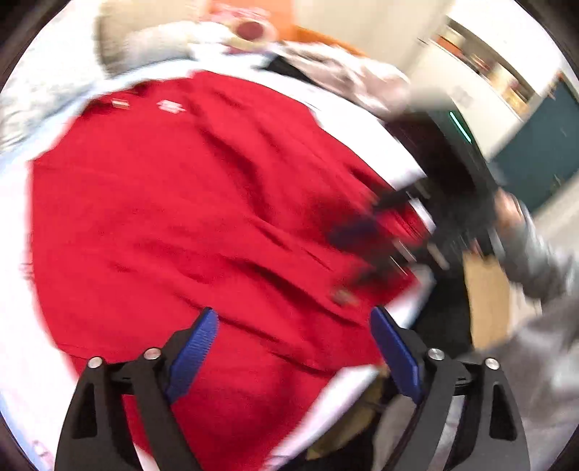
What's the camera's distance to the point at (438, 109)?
Around 10.4 cm.
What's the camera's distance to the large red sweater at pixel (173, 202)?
Around 22.1 cm.
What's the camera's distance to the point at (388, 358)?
Around 8.6 cm.
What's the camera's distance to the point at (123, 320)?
Around 15.4 cm.
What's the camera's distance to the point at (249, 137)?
Around 29.5 cm.
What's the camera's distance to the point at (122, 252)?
Around 18.0 cm.
